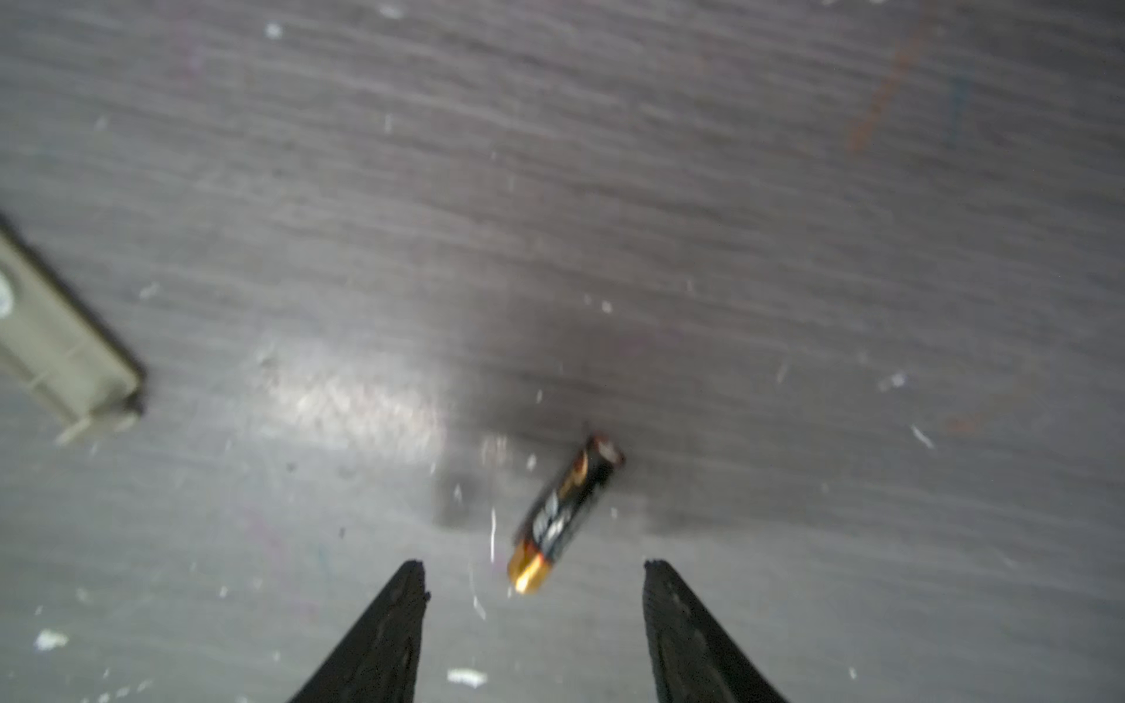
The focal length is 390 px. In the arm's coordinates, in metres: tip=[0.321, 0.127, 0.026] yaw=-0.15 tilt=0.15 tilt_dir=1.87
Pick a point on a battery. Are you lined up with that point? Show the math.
Battery: pixel (564, 504)
Where the gripper would land: (534, 561)
Gap right in the picture ≈ 0.008 m
Gap up in the picture ≈ 0.016 m
Picture right, in the arm's axes = (cos(yaw), sin(yaw)) = (cos(-0.15), sin(-0.15)) = (0.989, -0.149)
Picture up, in the arm's axes = (-sin(yaw), cos(yaw)) = (0.149, 0.989)
Move = gap right · picture right + gap up · picture up = 0.008 · (0.989, -0.149) + 0.016 · (0.149, 0.989) = (0.010, 0.015) m
Goal = tip + move = (0.321, 0.127) + (0.010, 0.015) = (0.331, 0.142) m
Distance to move = √(0.010² + 0.015²) = 0.018 m
Lined up (within 0.02 m)? 0.018 < 0.02, so yes
